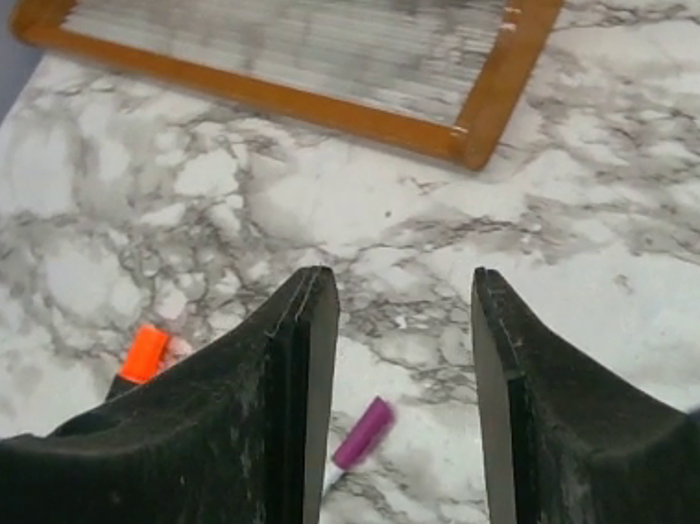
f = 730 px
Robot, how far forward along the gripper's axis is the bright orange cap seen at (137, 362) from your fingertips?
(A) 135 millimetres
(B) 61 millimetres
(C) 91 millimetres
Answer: A
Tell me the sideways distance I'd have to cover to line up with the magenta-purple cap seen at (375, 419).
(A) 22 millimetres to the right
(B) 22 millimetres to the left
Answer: B
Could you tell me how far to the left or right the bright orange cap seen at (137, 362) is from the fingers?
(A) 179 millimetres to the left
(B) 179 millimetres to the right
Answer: A
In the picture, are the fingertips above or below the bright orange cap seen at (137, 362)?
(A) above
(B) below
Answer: A
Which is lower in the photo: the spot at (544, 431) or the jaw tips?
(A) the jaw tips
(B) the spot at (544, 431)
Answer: B
